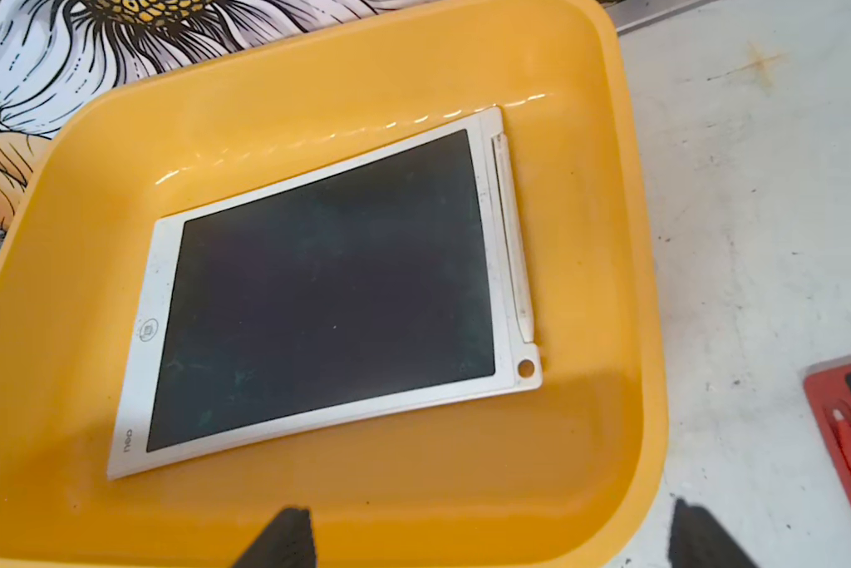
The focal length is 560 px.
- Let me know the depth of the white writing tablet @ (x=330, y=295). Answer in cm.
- 31.8 cm
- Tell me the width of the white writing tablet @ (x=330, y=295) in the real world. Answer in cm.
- 15.3 cm
